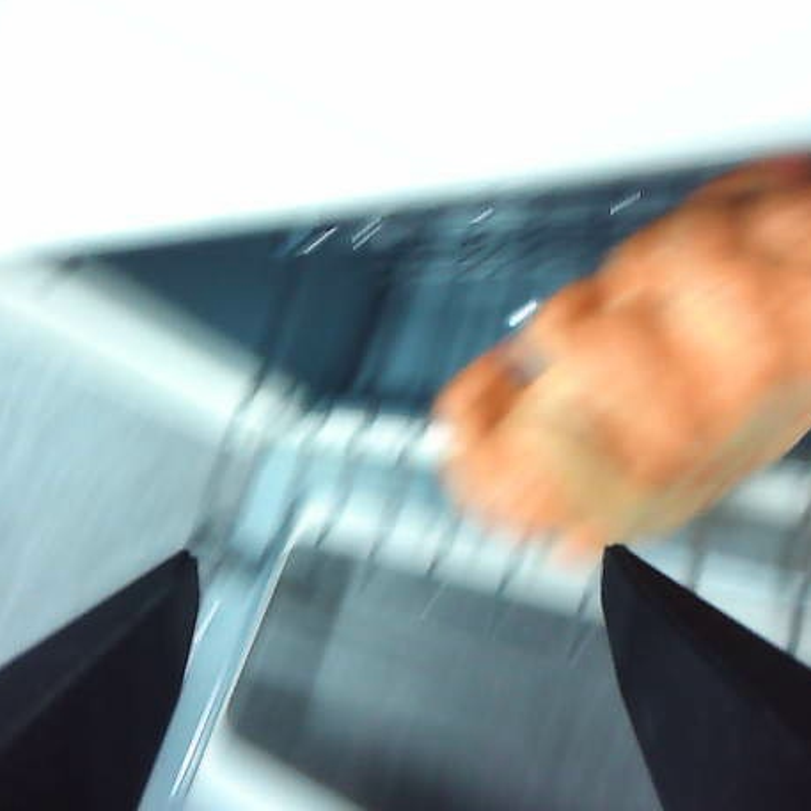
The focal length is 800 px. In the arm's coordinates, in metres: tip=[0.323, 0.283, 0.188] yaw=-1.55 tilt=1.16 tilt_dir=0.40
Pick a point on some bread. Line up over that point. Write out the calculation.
Bread: pixel (684, 377)
Where the gripper would land: (777, 760)
Offset right in the image ~ 0.038 m (measured in the arm's xy plane; from this camera angle, the point appears left of the landing spot)
Offset up in the image ~ 0.043 m
Image right, in the arm's axes = (cos(yaw), sin(yaw)) = (cos(-1.55), sin(-1.55)) = (0.021, -1.000)
Image up, in the arm's axes = (-sin(yaw), cos(yaw)) = (1.000, 0.021)
Move = offset right * image right + offset up * image up = 0.038 * (0.021, -1.000) + 0.043 * (1.000, 0.021) = (0.044, -0.037) m
Goal = tip + move = (0.323, 0.283) + (0.044, -0.037) = (0.367, 0.246) m
Length of the move = sqrt(0.044**2 + (-0.037)**2) = 0.057 m
Lined up before the move (within 0.02 m)? 0.057 >= 0.02, so no
